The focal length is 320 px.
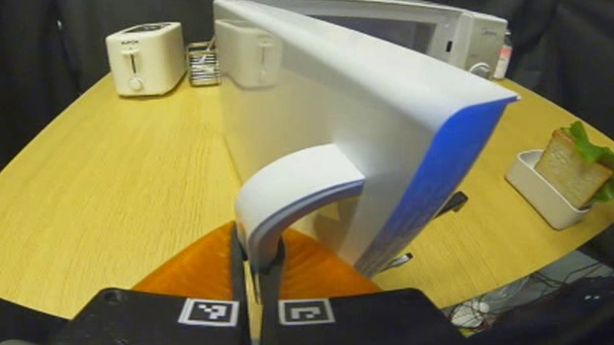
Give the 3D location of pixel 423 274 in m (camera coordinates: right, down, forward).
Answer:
(0.108, 0.109, 0.263)

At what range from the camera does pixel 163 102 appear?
526 mm

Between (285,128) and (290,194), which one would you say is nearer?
(290,194)

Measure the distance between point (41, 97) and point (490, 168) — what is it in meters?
0.985

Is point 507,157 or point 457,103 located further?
point 507,157

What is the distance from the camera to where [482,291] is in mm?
239

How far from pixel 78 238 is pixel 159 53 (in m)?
0.421

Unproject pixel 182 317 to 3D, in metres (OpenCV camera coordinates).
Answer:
(-0.031, 0.046, 0.071)

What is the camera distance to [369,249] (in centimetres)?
11.3

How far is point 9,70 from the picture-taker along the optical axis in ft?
1.444

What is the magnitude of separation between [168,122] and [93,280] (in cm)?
32.5

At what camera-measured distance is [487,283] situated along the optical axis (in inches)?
9.70

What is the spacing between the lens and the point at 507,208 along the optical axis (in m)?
0.336

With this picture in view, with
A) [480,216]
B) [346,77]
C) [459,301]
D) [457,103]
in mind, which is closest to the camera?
[457,103]

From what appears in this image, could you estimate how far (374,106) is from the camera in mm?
90

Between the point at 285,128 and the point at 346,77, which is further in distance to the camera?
the point at 285,128

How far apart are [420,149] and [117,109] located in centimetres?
56.7

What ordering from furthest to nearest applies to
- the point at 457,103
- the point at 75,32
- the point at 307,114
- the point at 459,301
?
the point at 75,32, the point at 459,301, the point at 307,114, the point at 457,103

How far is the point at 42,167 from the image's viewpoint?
1.060 ft

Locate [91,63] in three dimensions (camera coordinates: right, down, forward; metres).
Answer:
(-0.603, -0.327, 0.680)

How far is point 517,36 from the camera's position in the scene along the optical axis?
2.684 feet

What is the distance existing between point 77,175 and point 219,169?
19.2cm

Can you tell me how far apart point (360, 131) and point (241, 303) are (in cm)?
7.0
